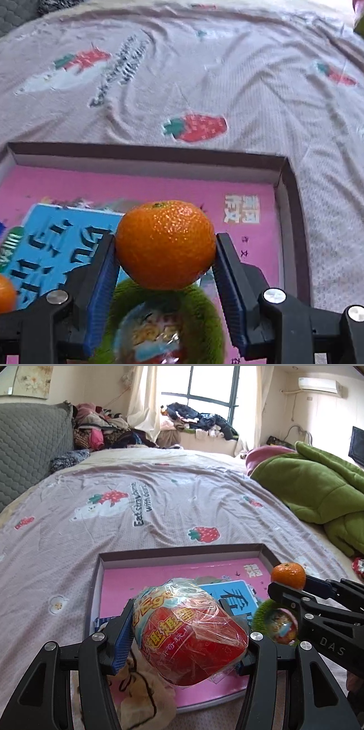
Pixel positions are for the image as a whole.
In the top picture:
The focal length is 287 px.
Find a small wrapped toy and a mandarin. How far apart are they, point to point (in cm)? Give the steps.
Small wrapped toy: pixel (153, 351), depth ≈ 11.5 cm
Mandarin: pixel (165, 244), depth ≈ 9.9 cm
Offset across the image ≈ 6.0 cm
Depth offset = 11.5 - 9.9 = 1.6 cm
Distance = sqrt(offset across the image^2 + depth offset^2) = sqrt(6.0^2 + 1.6^2) = 6.2 cm
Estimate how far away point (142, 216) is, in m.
0.109
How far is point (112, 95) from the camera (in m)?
0.385
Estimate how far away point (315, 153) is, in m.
0.276
